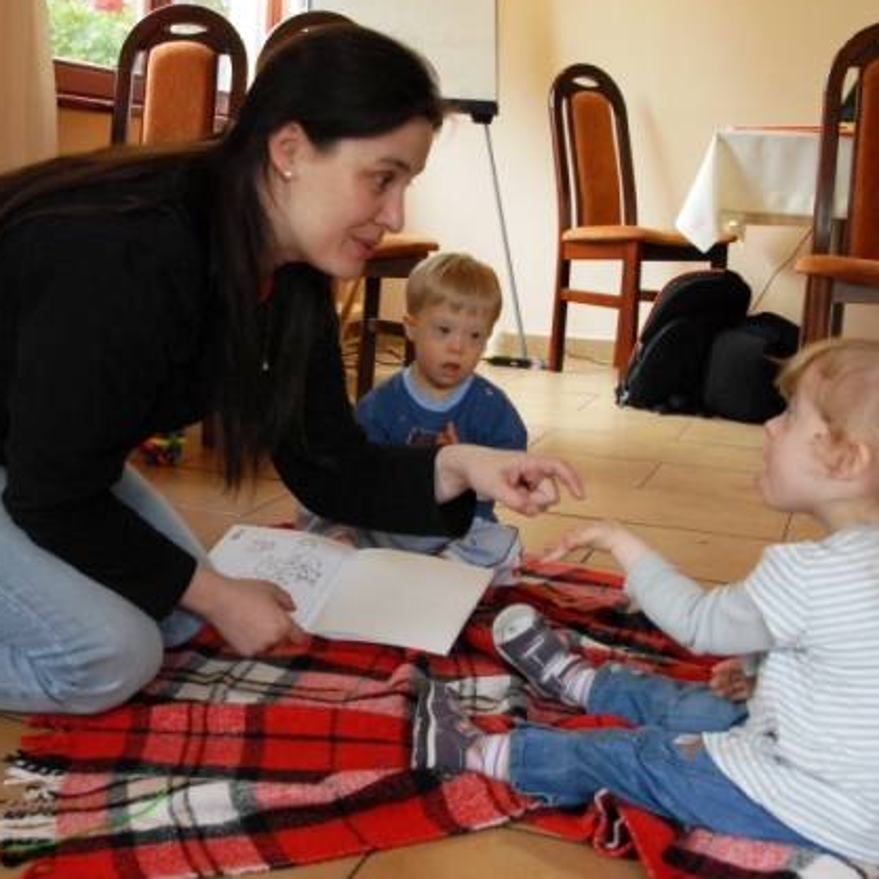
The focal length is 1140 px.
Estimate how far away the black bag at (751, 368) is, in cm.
332.0
